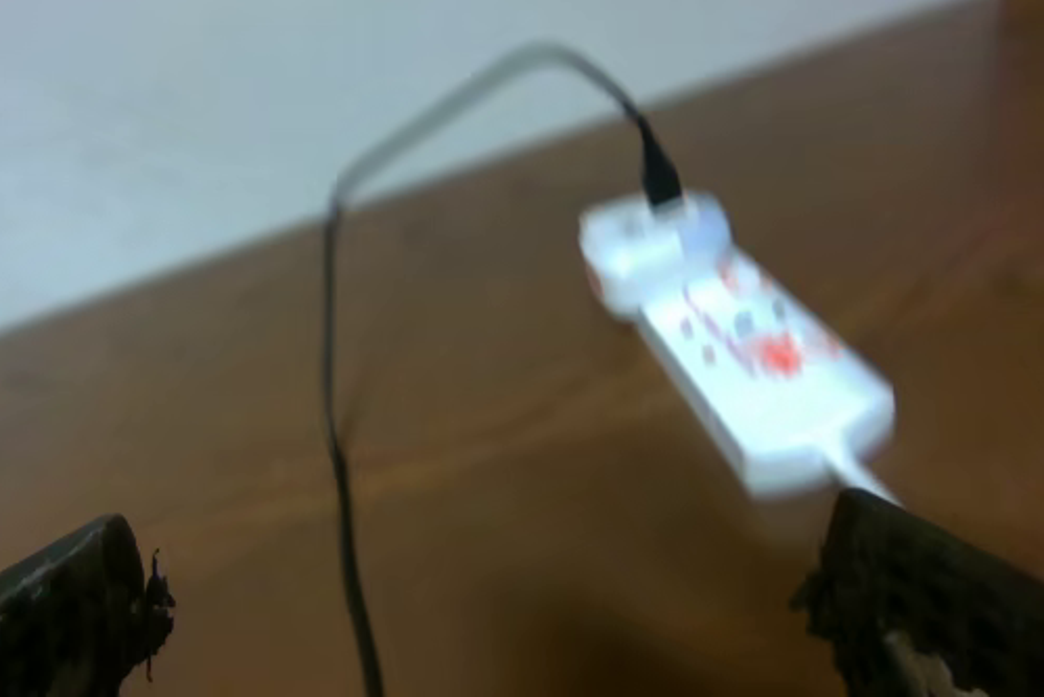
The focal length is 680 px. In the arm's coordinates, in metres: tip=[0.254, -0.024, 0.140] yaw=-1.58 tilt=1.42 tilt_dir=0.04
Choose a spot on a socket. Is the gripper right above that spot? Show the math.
Socket: pixel (733, 342)
Where the gripper would land: below the image
Error right in the image: about 0.083 m
Error up in the image: about 0.182 m
Image right, in the arm's axes = (cos(yaw), sin(yaw)) = (cos(-1.58), sin(-1.58)) = (-0.009, -1.000)
Image up, in the arm's axes = (-sin(yaw), cos(yaw)) = (1.000, -0.009)
Move = error right * image right + error up * image up = 0.083 * (-0.009, -1.000) + 0.182 * (1.000, -0.009) = (0.181, -0.085) m
Goal = tip + move = (0.254, -0.024) + (0.181, -0.085) = (0.435, -0.109) m
Distance to move = sqrt(0.181^2 + (-0.085)^2) = 0.200 m
Lined up (within 0.02 m)? 0.200 >= 0.02, so no
